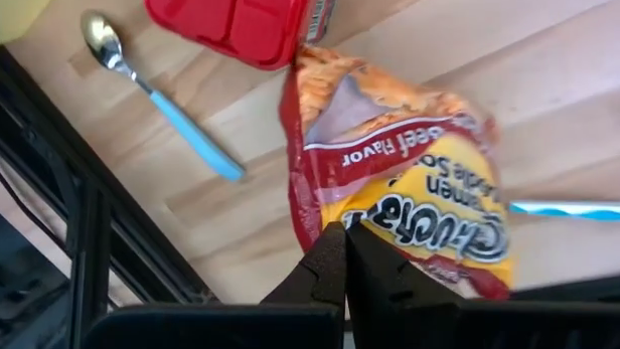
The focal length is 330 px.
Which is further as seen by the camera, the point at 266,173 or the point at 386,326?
the point at 266,173

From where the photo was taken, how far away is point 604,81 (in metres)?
0.178

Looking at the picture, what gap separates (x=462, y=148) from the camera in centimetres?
12.5

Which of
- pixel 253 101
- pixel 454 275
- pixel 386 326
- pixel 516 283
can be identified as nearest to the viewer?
pixel 386 326

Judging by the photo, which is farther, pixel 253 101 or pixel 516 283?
pixel 516 283

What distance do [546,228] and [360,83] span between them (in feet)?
0.630

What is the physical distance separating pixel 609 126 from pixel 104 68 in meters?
0.335

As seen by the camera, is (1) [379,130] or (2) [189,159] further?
(2) [189,159]

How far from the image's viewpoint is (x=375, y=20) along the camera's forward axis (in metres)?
0.188

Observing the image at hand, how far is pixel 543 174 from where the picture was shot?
0.210 m

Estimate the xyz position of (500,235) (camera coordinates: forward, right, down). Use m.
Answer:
(0.122, 0.072, 0.023)

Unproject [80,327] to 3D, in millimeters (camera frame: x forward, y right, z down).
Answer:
(228, -163, 108)

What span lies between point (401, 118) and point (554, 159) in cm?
14.6

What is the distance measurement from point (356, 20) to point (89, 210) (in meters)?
0.254

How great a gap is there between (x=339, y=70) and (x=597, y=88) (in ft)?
0.516

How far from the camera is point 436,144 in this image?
121 millimetres

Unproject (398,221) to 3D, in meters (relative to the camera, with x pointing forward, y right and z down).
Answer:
(0.108, 0.029, 0.016)

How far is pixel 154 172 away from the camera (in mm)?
281

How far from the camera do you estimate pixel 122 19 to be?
0.220 meters

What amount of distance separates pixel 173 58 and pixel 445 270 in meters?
0.214

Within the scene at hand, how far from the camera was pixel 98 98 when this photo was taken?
25.5 centimetres

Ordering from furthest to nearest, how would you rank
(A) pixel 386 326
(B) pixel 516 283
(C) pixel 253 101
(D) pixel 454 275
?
(B) pixel 516 283 → (C) pixel 253 101 → (D) pixel 454 275 → (A) pixel 386 326

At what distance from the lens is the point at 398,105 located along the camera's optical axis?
12.5cm
